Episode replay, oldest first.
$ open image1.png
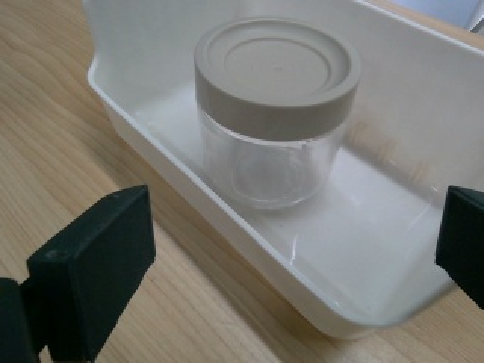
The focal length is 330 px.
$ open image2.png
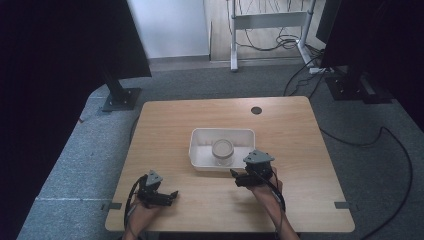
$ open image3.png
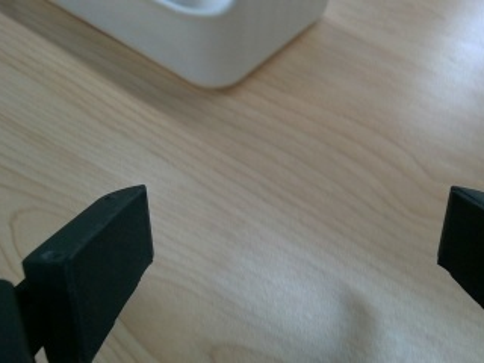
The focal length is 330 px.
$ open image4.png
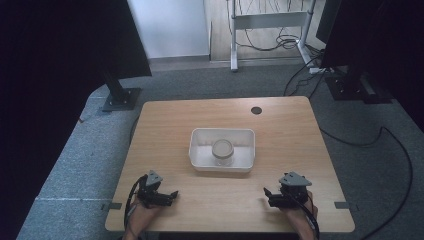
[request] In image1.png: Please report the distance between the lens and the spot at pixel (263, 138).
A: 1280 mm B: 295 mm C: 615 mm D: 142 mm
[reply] D
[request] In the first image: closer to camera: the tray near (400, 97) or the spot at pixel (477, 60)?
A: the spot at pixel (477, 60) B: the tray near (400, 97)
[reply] A
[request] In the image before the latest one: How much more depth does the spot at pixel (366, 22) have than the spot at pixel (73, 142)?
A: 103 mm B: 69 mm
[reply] B
